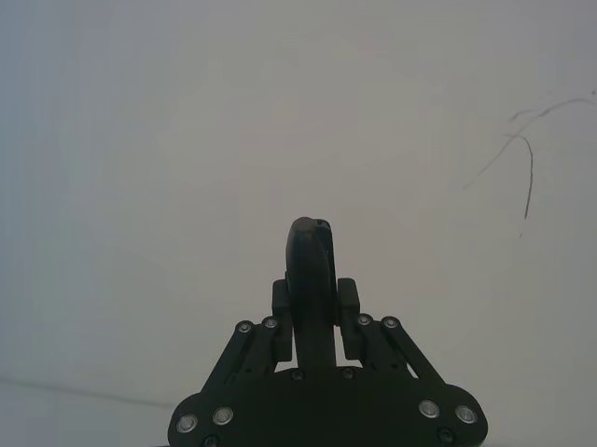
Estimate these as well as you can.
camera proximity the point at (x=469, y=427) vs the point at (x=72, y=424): The point at (x=469, y=427).
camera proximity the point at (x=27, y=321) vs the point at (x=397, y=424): The point at (x=397, y=424).
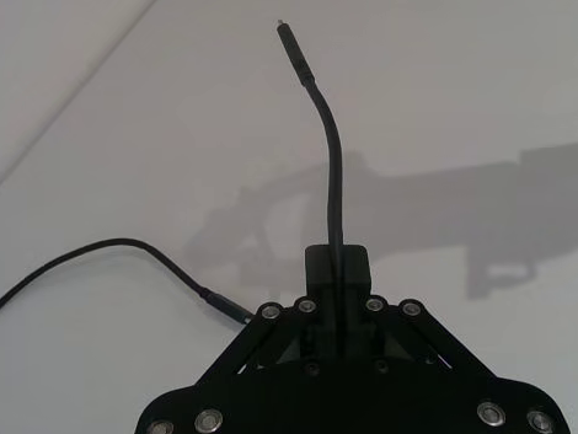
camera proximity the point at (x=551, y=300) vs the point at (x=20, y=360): The point at (x=551, y=300).
